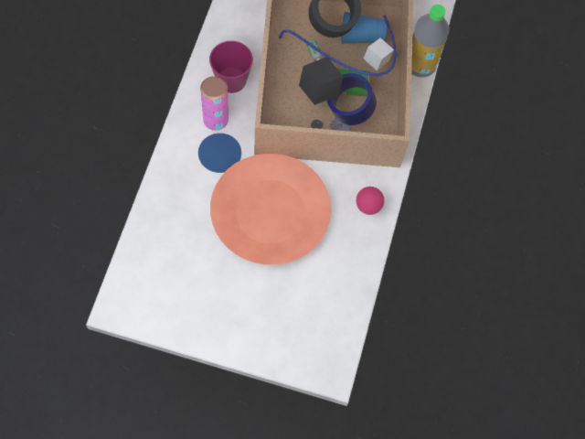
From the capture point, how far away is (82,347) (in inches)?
101.38

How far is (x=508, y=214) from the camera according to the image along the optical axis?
2786 millimetres

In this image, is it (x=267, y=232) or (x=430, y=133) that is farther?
(x=430, y=133)

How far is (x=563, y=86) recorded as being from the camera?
2.96 m

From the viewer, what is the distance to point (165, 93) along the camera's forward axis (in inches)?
113.72

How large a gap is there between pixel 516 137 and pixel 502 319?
23.20 inches

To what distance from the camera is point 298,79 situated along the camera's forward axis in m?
1.98

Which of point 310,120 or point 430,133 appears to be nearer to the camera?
point 310,120

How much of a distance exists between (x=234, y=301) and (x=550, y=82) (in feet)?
5.28

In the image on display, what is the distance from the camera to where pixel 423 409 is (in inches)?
100.50

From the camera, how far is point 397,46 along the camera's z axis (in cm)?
202.6

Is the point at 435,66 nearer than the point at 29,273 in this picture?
Yes

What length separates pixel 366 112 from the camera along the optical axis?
187.2 cm

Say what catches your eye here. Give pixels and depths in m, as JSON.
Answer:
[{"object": "cup", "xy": [365, 29], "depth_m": 1.971}]

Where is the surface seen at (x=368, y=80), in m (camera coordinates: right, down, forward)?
(0.157, -0.287, 1.930)

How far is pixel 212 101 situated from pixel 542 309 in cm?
131.5

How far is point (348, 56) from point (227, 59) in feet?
0.86

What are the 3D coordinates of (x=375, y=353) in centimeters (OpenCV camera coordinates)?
(23.0, 37.2, 260.6)
